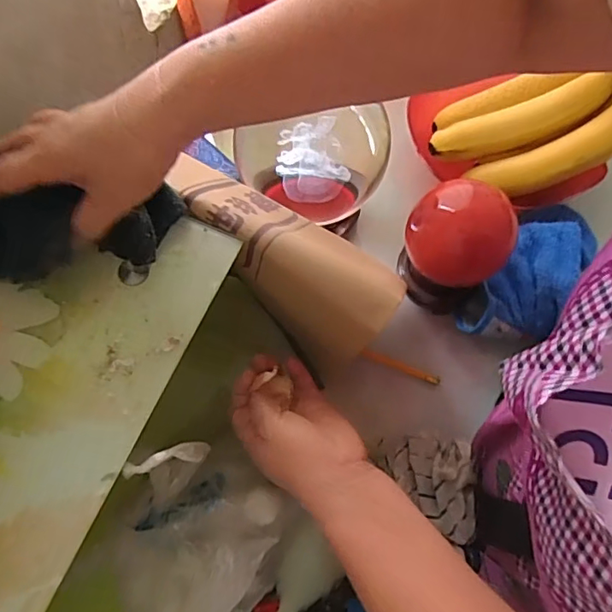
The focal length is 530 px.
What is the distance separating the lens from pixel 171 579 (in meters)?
0.346

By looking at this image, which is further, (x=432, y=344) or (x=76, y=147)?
(x=432, y=344)

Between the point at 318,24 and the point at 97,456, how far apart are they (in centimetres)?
28.2

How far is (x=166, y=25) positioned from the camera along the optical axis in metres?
0.606

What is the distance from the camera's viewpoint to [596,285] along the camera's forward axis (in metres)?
0.254

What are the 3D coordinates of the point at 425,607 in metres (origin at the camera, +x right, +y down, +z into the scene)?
(0.068, 0.173, 0.300)

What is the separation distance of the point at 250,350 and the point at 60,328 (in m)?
0.245

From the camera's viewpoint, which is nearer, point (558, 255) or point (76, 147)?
point (76, 147)

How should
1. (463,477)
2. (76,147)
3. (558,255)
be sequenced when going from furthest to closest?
1. (558,255)
2. (463,477)
3. (76,147)

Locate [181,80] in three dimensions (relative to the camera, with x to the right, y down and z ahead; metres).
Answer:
(-0.066, -0.118, 0.280)

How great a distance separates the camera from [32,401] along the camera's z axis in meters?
0.342

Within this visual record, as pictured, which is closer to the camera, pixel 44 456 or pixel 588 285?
pixel 588 285

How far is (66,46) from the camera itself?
47.8 centimetres

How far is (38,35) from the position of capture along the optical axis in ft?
1.461

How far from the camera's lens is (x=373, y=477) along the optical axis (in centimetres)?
35.4

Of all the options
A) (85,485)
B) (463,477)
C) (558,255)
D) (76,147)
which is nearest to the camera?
(76,147)

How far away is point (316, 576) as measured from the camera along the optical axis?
483mm

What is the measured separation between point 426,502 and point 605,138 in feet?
1.291

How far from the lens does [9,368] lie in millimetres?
350

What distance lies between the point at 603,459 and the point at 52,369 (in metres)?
0.320

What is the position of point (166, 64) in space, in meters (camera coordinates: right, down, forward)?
(-0.075, -0.129, 0.285)

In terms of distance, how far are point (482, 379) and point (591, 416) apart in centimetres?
31.9

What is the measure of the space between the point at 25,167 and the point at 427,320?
401mm
